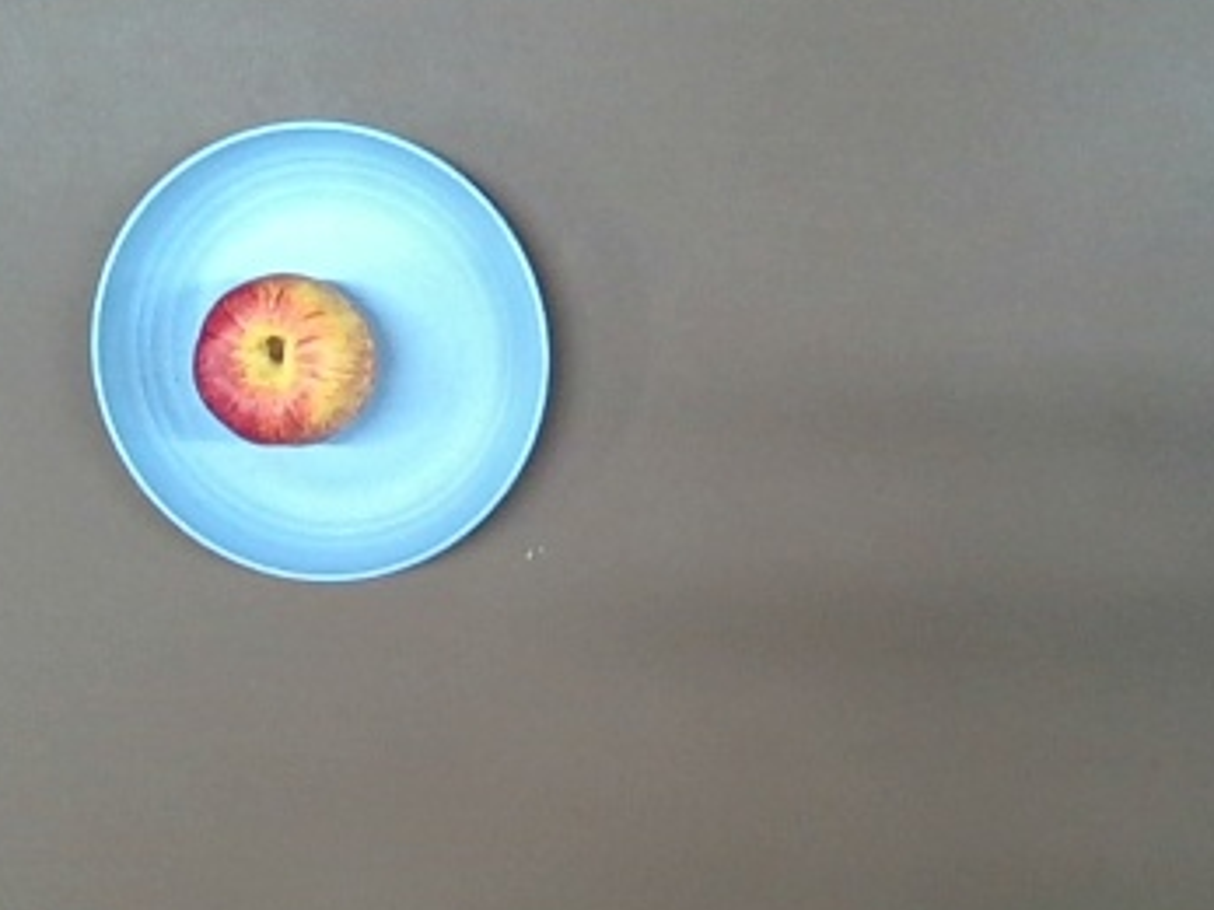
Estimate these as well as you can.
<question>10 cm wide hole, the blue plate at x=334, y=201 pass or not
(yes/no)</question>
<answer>no</answer>
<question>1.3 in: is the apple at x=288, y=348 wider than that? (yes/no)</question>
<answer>yes</answer>
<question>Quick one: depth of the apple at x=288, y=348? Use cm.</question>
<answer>~54.9 cm</answer>
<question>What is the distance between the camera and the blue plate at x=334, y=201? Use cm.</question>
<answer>~59.0 cm</answer>
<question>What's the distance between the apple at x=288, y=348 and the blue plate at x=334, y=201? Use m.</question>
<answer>~0.081 m</answer>
